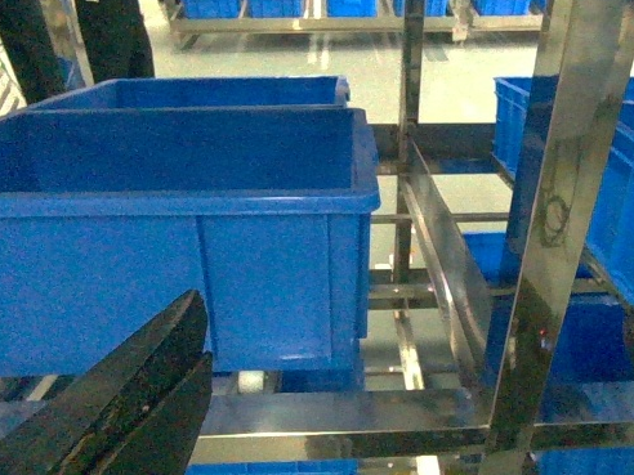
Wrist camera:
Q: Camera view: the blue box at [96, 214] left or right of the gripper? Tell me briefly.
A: To reach the blue box at [96, 214], the hand has to go left.
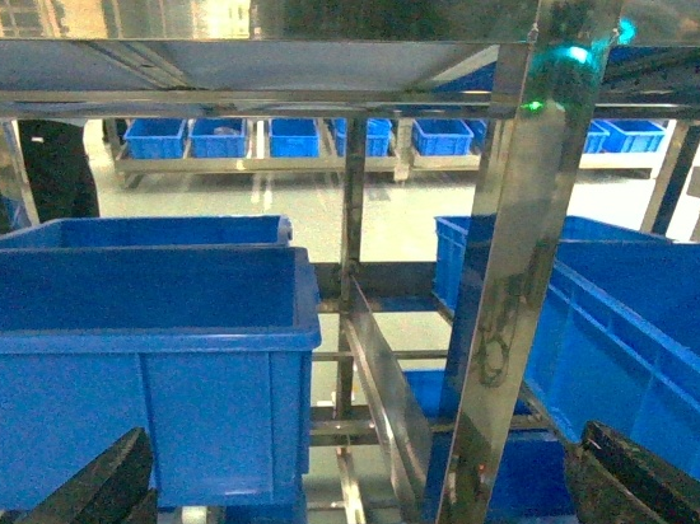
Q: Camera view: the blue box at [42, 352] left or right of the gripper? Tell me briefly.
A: To reach the blue box at [42, 352], the hand has to go left.
